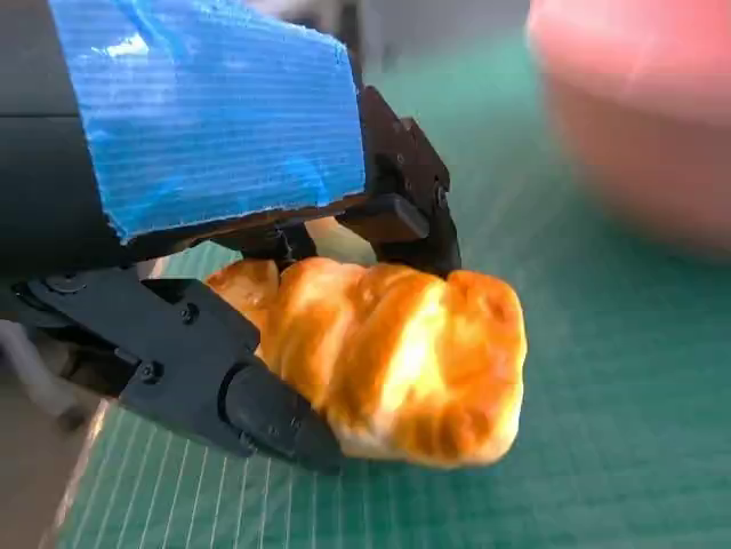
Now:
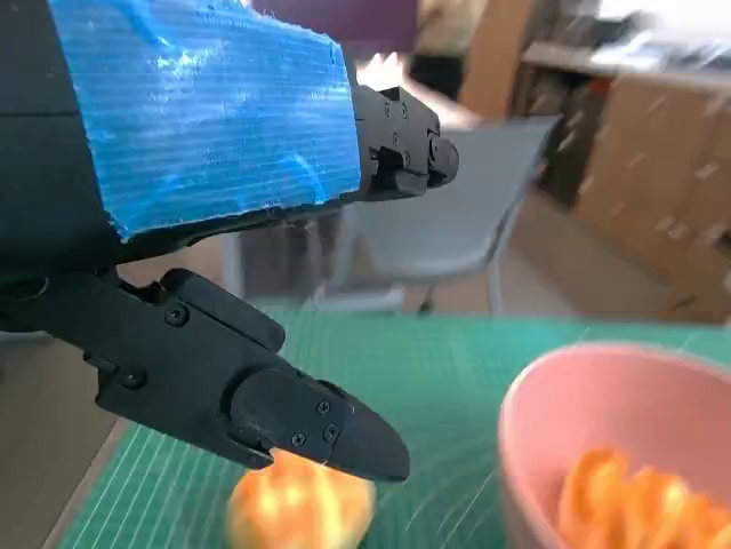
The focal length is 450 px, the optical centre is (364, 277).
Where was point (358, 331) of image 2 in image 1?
[400, 82]
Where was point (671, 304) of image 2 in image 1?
out of view
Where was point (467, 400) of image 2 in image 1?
[526, 100]
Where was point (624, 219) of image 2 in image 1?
out of view
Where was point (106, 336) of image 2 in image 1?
on the gripper
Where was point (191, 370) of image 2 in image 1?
on the gripper
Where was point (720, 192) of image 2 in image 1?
out of view
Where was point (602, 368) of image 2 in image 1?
out of view
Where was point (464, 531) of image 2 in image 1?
[534, 187]
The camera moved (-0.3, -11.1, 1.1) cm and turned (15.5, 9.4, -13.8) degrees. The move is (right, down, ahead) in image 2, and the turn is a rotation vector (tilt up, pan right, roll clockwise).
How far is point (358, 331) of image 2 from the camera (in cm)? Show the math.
In image 1: (400, 82)
Lens distortion: small
Corrected for the turn = (400, 82) rotated by (-15.5, -9.4, 13.8) degrees = (354, 219)
Disparity in y = 219 - 331 = -112 px
Pixels from centre = 219 - 277 = -58 px
Depth = (focal length * move down - pixels from centre * move ahead) / disparity = (450 * (-11.1) - (-58) * 1.1) / (-112) = (-4995 - (-63.8)) / (-112) = -4931.2 / (-112) = 44.0 cm
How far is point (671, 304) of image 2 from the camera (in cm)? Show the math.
In image 1: out of view, so can't triangulate
Depth: about 170.0 cm
